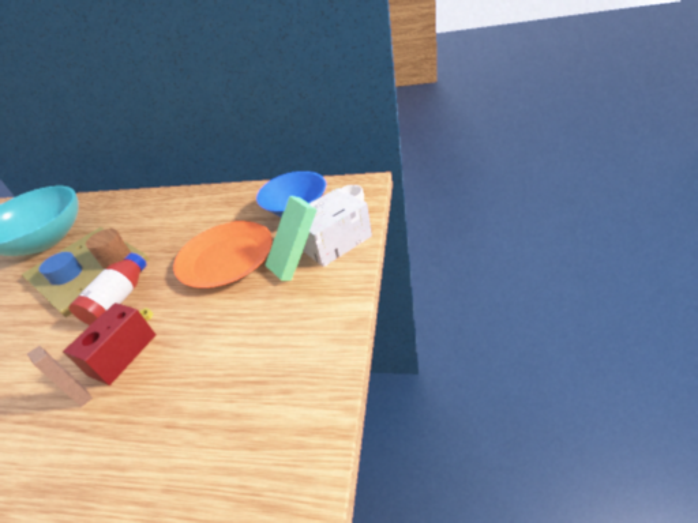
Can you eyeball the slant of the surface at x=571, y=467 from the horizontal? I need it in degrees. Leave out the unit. 0
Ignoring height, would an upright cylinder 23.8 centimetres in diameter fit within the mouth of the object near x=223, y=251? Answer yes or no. no
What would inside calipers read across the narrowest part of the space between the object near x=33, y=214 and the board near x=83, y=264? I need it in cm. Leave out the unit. 2.4
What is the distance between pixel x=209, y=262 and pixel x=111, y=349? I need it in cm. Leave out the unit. 18.8
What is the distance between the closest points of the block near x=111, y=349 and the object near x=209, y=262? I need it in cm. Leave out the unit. 7.5
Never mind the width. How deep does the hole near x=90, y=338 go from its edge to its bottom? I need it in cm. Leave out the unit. 1.2
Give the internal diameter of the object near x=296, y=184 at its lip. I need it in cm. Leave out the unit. 10.7
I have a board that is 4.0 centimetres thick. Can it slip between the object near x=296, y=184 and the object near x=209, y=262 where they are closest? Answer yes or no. no
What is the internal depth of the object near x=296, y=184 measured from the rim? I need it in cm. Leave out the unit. 4.1
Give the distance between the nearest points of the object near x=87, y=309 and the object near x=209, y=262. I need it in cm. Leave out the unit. 4.4
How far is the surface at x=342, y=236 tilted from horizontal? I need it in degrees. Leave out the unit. 90
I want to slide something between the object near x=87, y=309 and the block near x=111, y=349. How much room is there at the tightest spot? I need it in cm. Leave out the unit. 3.8
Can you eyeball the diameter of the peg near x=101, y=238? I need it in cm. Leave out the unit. 4.7
